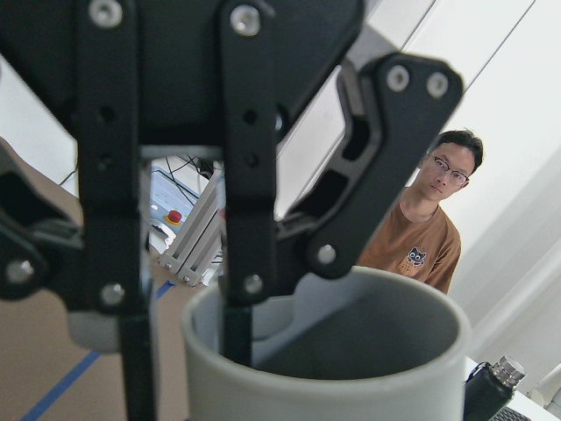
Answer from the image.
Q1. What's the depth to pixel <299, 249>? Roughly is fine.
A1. 107 millimeters

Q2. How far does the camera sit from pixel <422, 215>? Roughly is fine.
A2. 1482 millimeters

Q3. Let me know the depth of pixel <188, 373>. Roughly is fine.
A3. 109 millimeters

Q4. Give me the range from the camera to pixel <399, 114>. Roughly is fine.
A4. 104 millimeters

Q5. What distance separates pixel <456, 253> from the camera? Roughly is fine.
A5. 1521 millimeters

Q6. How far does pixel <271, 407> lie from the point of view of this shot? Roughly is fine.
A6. 92 millimeters

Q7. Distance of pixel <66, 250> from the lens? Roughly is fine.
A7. 98 millimeters

